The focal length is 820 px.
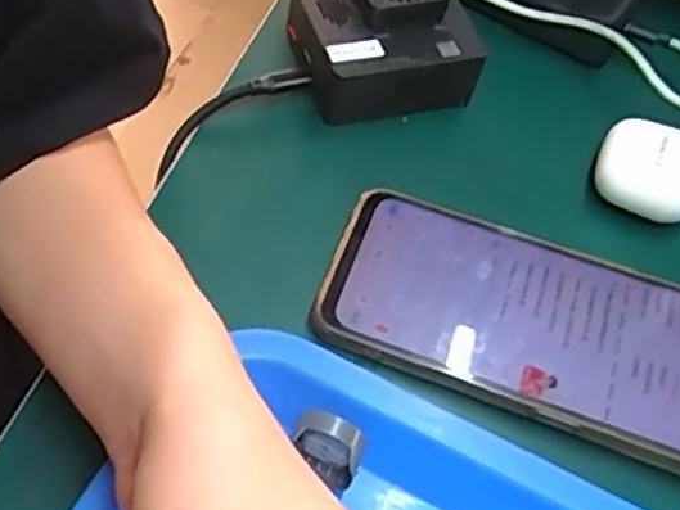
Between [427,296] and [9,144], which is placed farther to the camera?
[427,296]

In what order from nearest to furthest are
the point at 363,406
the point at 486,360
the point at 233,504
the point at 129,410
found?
the point at 233,504 → the point at 129,410 → the point at 363,406 → the point at 486,360

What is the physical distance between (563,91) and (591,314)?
144 mm

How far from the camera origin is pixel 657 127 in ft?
1.273

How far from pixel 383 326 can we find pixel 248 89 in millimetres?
137

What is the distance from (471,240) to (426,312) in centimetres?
4.4

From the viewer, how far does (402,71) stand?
0.375 meters

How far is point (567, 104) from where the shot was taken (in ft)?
1.402

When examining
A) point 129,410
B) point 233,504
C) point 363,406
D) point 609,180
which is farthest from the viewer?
point 609,180

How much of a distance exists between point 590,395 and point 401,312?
0.075 meters

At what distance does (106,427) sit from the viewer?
23.2 cm

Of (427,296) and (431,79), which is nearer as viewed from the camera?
(427,296)

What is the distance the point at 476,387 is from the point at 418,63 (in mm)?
153

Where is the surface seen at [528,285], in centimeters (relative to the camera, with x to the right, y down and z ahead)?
(7.6, 1.2, 33.9)

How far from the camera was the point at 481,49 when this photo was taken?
38.5 centimetres

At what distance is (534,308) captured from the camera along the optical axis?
13.19 inches

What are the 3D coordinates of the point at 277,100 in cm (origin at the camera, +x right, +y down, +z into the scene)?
(-3.0, -7.4, 38.6)

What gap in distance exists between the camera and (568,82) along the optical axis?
433 mm

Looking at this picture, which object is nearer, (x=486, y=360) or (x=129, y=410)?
(x=129, y=410)

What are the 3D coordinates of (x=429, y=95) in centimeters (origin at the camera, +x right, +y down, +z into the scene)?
(4.3, -7.7, 39.6)

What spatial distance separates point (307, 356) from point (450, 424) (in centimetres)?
5.3

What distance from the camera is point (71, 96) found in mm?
292

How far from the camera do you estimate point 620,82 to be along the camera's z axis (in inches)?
16.56
